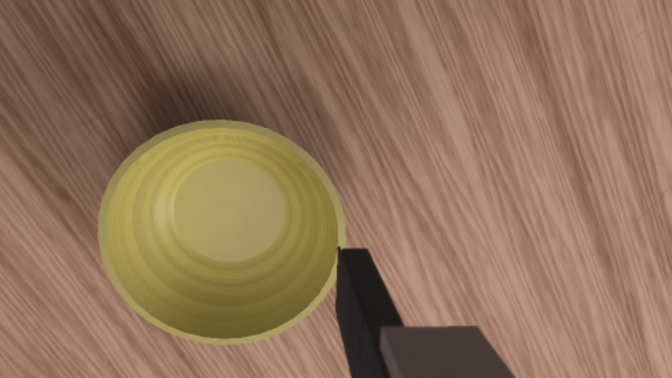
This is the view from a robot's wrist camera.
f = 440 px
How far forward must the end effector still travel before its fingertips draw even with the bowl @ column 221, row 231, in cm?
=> 7.1
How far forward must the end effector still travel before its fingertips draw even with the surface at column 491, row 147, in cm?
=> 7.4
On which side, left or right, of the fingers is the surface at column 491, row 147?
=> right
